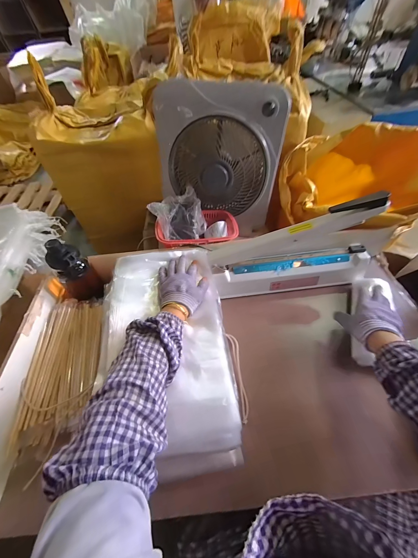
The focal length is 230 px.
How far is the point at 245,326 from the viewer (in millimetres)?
577

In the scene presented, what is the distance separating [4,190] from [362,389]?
255.5cm

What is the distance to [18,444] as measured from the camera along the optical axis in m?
0.42

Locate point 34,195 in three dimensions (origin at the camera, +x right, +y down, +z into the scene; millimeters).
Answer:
(-1334, -636, 1765)

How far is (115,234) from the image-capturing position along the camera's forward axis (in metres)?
1.00

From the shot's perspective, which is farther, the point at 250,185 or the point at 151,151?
the point at 151,151

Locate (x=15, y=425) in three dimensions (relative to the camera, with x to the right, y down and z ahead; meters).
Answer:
(-0.357, 0.270, 0.425)

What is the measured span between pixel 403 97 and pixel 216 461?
141.5 centimetres

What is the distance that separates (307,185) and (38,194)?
6.539 feet

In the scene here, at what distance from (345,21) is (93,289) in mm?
1779

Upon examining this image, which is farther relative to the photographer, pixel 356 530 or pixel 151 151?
pixel 151 151

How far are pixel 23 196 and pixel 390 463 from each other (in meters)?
2.40

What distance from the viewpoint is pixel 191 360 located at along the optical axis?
42.7 cm

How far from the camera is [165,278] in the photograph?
518 mm

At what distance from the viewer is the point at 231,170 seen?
61.9 cm

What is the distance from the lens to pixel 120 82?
1.93 metres

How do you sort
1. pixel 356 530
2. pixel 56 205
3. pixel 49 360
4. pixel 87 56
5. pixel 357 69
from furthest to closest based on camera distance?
pixel 56 205 > pixel 357 69 > pixel 87 56 > pixel 49 360 > pixel 356 530

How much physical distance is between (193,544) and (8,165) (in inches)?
112.30

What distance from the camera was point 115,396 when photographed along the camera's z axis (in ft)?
0.96

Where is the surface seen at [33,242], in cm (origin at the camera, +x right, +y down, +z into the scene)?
(-49.5, -10.4, 65.0)

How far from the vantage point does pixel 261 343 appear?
0.56 m

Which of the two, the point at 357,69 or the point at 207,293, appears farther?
the point at 357,69

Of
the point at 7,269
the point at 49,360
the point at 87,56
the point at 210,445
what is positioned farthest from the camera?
the point at 87,56
